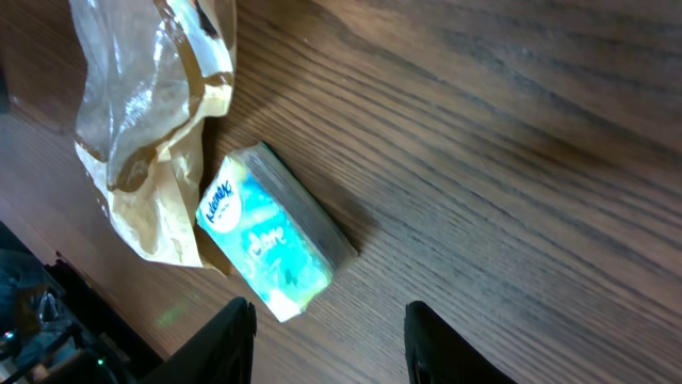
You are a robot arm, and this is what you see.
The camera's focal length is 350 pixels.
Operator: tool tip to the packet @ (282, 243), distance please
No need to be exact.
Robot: approx 6 cm
